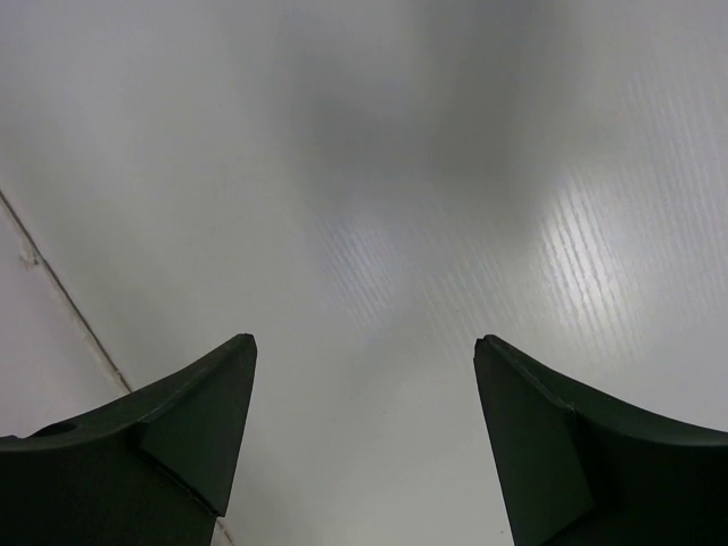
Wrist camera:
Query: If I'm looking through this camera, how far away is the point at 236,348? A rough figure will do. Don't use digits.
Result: Thirteen centimetres
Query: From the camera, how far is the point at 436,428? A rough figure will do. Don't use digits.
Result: Twenty-nine centimetres
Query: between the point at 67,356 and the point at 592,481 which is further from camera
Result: The point at 67,356
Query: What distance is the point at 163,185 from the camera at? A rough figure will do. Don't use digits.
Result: Twenty-eight centimetres
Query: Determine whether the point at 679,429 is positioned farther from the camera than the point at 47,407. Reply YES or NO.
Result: NO
